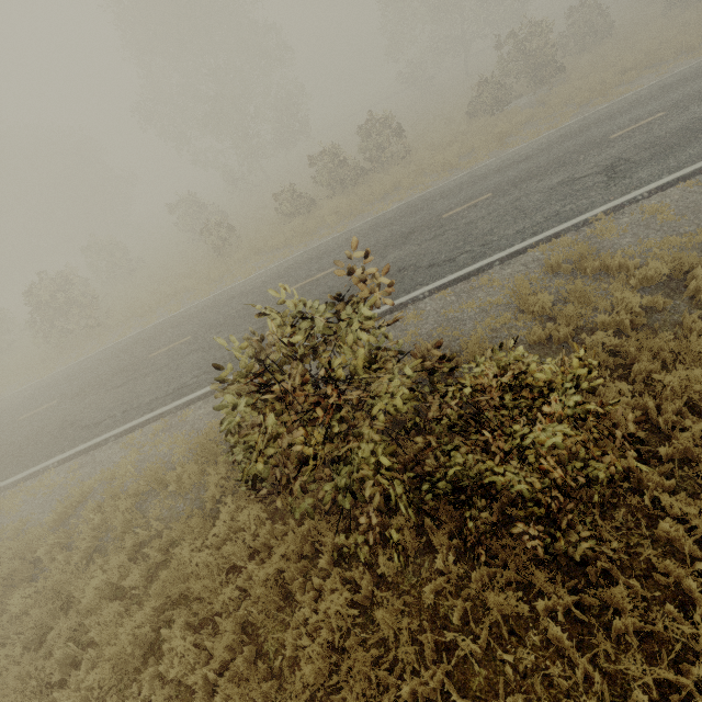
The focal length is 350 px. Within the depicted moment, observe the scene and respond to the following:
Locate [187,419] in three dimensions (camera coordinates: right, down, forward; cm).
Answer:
(-440, 184, 942)

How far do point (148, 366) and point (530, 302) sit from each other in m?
12.1

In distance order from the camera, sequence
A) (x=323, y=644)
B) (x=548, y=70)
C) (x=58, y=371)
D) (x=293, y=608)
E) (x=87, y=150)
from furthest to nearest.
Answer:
(x=87, y=150)
(x=548, y=70)
(x=58, y=371)
(x=293, y=608)
(x=323, y=644)

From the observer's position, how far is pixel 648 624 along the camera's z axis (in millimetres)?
3611

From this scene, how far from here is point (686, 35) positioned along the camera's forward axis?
16.7 meters

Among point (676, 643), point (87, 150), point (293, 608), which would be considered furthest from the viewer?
point (87, 150)

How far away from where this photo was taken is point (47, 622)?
634 cm

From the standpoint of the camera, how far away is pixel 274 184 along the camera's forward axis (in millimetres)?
31531

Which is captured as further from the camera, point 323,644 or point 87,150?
point 87,150

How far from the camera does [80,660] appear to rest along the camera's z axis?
5742 mm

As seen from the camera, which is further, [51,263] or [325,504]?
[51,263]

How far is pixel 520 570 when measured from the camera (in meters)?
4.35

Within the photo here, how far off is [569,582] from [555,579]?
260mm

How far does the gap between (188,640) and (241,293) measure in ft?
38.0

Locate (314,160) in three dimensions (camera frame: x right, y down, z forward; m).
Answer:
(-2.00, -10.36, 19.11)

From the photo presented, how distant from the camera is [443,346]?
25.1 feet

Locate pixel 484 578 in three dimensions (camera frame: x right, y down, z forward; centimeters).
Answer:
(154, 263, 405)

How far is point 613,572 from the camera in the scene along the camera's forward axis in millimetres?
3924

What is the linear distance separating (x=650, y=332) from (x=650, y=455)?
2.43 meters

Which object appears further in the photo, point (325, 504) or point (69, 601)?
point (69, 601)

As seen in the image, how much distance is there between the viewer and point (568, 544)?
4270 millimetres
